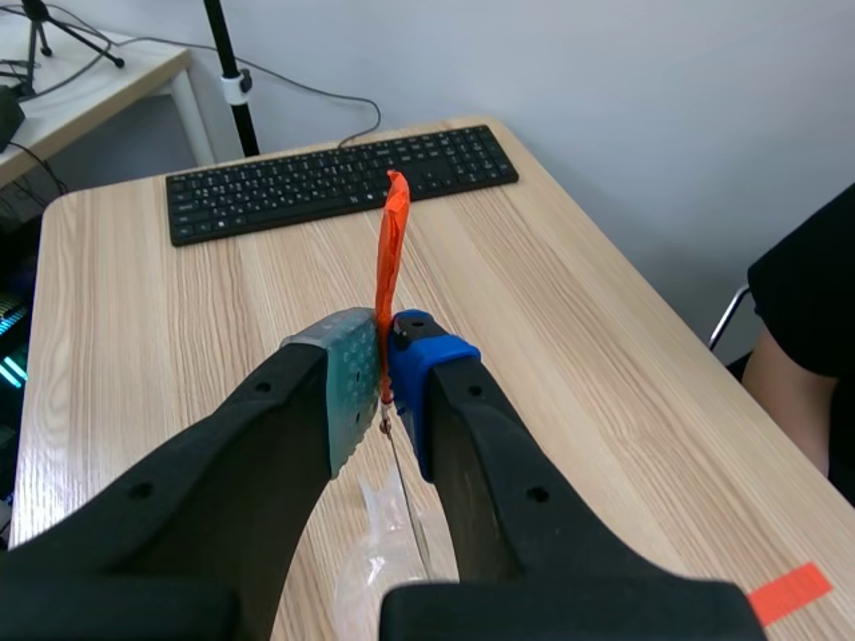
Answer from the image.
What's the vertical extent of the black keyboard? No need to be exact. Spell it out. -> Two centimetres
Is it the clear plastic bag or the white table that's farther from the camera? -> The white table
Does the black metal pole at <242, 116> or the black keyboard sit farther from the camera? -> The black metal pole
